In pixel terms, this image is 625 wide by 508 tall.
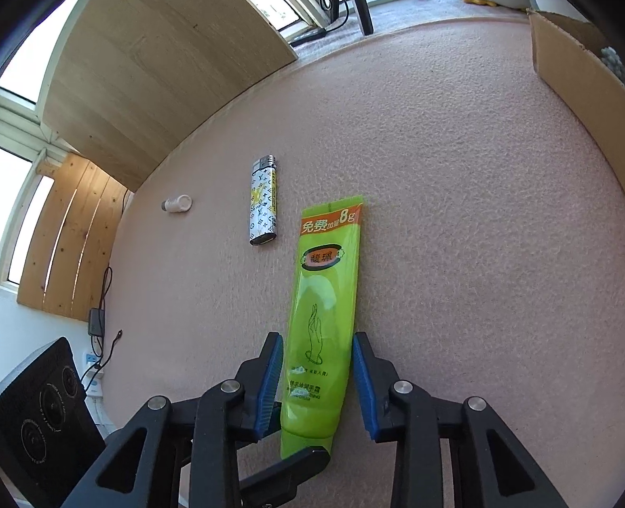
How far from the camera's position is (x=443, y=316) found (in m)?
0.104

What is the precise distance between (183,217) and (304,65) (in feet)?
0.831

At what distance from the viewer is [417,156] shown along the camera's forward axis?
5.40 inches

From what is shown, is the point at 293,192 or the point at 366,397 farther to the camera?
the point at 293,192

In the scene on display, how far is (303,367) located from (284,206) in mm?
118

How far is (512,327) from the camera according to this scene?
0.272ft

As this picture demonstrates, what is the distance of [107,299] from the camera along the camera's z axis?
44.2 centimetres

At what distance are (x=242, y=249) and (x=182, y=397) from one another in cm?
15.7

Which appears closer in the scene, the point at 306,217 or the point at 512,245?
the point at 512,245

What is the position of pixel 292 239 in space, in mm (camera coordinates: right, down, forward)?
(-13, -10, 169)

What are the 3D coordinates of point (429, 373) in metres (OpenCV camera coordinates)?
(0.055, 0.055, 0.098)

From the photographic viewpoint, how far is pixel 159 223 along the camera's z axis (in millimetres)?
338

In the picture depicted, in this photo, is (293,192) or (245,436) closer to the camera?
(245,436)

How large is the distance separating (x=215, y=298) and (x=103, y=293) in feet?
1.706

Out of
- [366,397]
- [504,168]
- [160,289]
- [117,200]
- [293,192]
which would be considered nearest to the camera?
[366,397]

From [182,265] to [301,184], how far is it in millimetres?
164

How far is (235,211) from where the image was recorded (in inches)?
8.61

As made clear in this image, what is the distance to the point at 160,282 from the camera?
0.890ft

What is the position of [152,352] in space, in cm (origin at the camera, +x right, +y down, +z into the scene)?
(-19.9, 11.6, 24.4)

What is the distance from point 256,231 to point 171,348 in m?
0.163

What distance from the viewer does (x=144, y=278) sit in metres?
0.312

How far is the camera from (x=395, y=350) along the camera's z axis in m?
0.111

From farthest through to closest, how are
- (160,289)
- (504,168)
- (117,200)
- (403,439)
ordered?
(117,200) → (160,289) → (504,168) → (403,439)
